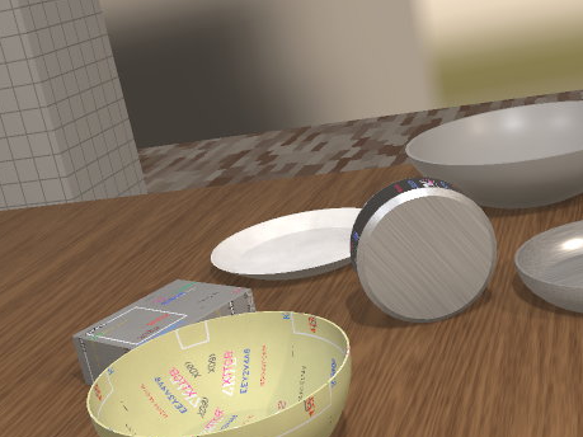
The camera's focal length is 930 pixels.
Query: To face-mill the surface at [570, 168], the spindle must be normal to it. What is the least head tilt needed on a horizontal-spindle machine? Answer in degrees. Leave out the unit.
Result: 29
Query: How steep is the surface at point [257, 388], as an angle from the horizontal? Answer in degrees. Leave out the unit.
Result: 52
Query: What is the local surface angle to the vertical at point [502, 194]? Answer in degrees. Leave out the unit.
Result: 45
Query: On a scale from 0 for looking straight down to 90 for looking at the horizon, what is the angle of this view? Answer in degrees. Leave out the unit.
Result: 74
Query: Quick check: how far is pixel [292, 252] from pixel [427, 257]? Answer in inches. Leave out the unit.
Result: 7.9
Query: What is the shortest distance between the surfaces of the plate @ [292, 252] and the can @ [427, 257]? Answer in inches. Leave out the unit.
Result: 3.0
